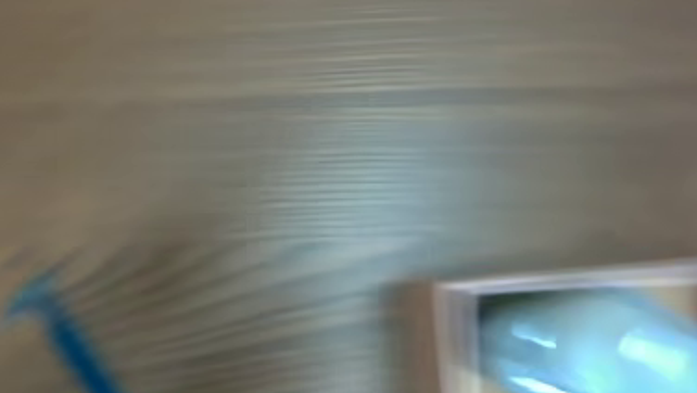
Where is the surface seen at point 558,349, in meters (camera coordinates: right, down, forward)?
(0.126, 0.094, 0.383)

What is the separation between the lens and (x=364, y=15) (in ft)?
1.289

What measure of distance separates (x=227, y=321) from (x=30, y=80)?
19.7 centimetres

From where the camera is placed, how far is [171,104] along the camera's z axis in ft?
1.217

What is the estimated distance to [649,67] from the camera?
16.21 inches

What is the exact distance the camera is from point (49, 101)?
0.362 m

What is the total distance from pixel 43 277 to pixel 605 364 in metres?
0.349

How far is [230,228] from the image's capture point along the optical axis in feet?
1.204

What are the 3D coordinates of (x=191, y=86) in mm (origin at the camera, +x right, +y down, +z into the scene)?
(-99, -70, 374)

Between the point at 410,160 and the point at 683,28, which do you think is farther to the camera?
the point at 683,28

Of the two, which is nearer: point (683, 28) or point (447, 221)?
point (447, 221)

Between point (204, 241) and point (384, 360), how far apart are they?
13.2 cm

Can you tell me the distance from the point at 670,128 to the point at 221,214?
0.286 meters

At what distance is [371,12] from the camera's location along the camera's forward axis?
0.394 metres

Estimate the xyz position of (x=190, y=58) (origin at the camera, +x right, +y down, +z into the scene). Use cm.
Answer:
(-10.1, -8.7, 37.6)

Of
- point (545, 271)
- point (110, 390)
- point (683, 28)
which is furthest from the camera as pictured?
point (683, 28)

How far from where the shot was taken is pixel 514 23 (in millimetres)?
404

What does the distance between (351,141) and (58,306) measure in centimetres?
20.9

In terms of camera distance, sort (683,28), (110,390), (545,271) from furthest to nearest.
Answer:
(683,28), (545,271), (110,390)

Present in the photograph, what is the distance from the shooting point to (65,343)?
13.61 inches

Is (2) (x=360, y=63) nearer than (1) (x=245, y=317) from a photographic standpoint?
No

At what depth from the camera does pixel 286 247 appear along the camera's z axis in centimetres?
37.0

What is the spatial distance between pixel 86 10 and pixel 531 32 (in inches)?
11.16
